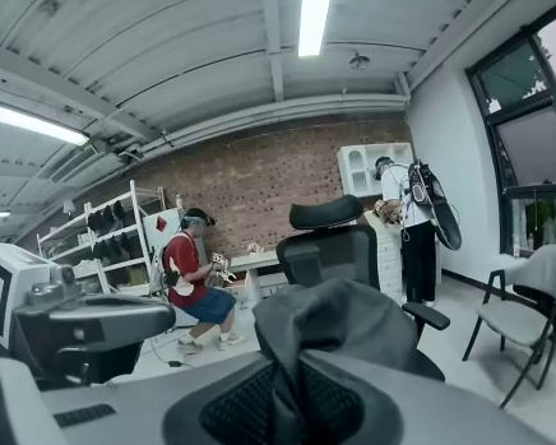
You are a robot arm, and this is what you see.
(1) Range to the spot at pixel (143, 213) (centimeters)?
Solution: 219.5 centimeters or so.
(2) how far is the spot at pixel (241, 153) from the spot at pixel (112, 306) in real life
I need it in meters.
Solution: 2.732 meters or so.
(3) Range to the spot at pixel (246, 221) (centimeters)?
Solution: Approximately 264.1 centimeters.
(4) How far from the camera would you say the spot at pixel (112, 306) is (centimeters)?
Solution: Estimated at 12.4 centimeters.
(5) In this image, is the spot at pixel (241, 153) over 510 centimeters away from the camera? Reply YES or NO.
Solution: NO
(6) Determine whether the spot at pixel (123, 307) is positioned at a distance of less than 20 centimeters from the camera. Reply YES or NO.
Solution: YES
